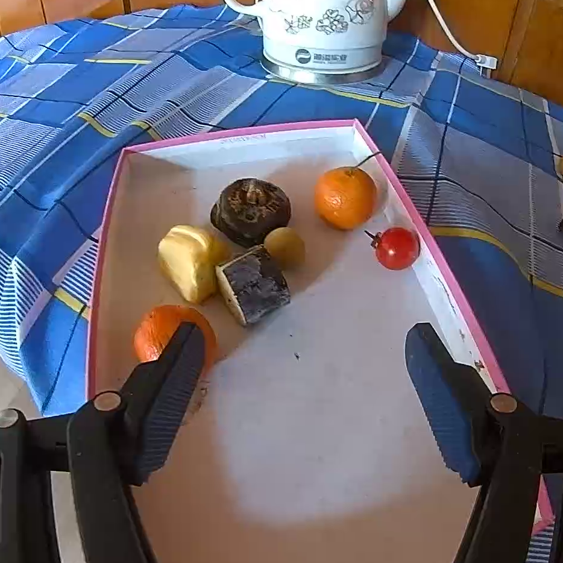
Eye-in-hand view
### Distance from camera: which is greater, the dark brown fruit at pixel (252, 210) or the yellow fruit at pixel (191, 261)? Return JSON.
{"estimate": "dark brown fruit"}

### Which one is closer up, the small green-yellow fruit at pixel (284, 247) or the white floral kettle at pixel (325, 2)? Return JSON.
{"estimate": "small green-yellow fruit"}

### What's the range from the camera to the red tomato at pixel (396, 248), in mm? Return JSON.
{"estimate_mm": 211}

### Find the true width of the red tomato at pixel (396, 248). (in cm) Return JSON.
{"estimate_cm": 2.8}

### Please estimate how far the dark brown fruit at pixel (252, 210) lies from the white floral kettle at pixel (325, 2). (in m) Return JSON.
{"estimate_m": 0.251}

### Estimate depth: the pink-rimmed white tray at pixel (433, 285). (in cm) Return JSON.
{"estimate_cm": 20.2}

